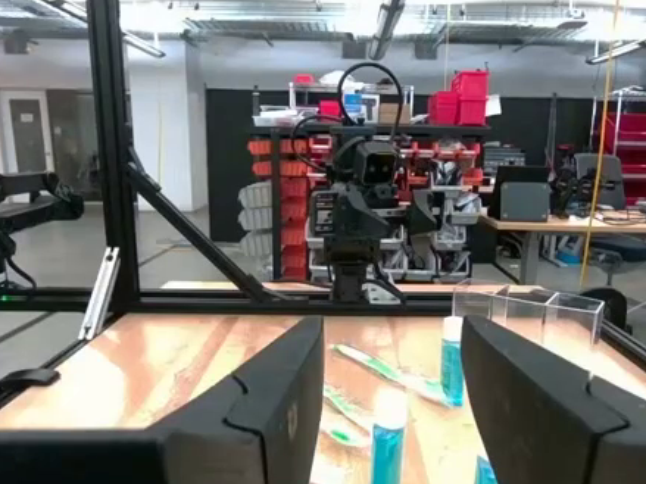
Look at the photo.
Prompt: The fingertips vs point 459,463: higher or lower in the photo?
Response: higher

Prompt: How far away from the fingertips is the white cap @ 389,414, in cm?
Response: roughly 24.0 centimeters

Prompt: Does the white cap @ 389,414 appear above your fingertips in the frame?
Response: no

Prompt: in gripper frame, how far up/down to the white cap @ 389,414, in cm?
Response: down by 16.6 centimeters

